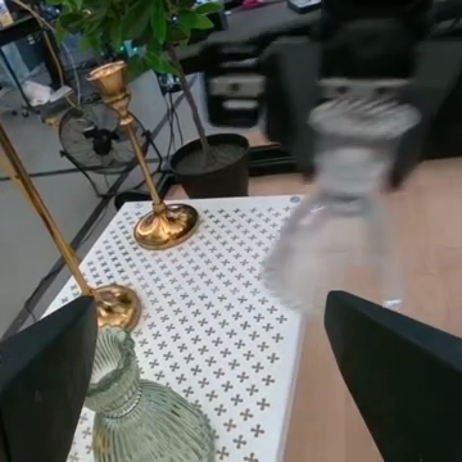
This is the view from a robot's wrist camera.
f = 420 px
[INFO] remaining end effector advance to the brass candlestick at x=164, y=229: 27 cm
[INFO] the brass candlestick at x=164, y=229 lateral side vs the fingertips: left
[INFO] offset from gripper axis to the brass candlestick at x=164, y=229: left: 2 cm, down: 7 cm
